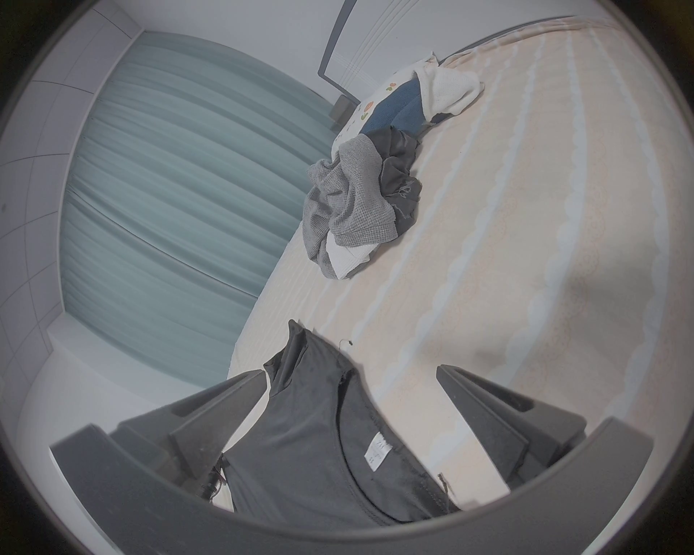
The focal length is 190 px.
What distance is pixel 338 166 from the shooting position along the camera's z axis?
24.3 cm

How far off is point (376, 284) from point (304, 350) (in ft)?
0.561

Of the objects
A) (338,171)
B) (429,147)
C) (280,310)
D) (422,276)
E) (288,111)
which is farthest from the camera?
(288,111)

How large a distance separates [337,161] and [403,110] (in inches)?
7.00

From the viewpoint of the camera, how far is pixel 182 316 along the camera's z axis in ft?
4.708

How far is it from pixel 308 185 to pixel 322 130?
46.4 cm

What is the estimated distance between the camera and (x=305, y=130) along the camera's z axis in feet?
3.919

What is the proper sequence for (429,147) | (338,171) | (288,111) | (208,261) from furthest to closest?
(208,261) > (288,111) > (429,147) > (338,171)

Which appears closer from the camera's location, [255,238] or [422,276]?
[422,276]

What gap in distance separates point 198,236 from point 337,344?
1585 mm

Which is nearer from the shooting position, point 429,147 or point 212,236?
point 429,147

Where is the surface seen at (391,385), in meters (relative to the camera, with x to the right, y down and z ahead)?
(0.042, 0.098, 0.154)

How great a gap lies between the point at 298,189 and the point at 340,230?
1.331 meters

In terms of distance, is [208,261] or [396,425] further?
[208,261]

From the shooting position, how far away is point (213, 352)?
5.544 feet

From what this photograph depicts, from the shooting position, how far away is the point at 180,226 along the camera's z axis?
1.153m

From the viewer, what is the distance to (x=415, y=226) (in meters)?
0.226

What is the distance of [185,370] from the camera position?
166.1cm

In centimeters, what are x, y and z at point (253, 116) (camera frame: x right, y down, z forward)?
(-68.5, -118.5, 101.9)

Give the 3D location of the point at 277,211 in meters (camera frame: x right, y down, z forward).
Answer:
(-0.538, -0.522, 1.368)

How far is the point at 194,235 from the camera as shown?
1224mm

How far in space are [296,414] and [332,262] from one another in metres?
0.243

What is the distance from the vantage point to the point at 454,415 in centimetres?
10.1
